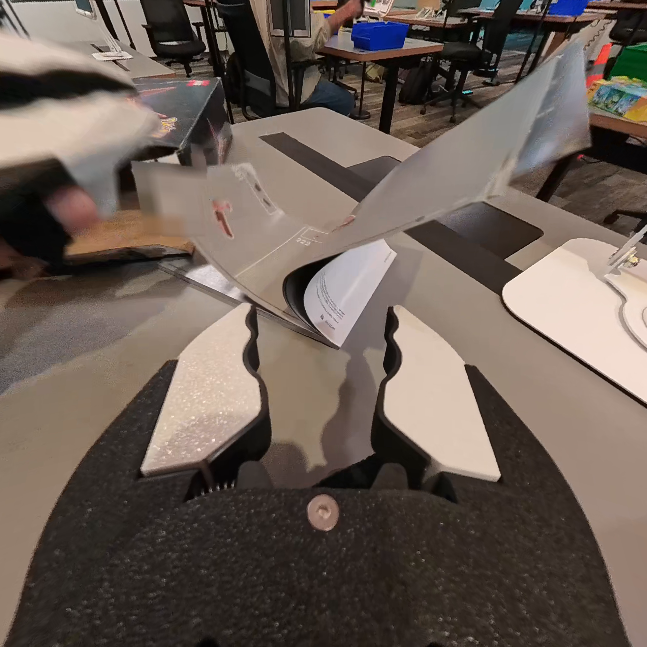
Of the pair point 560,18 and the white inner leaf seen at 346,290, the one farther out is point 560,18.
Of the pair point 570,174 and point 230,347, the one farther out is point 570,174.
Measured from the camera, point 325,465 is 15.7 cm away.
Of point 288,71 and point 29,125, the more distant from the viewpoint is point 288,71.
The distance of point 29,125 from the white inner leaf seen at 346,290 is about 18.4 cm.
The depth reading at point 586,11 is 271.2 cm.
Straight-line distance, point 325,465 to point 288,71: 195.2 cm.
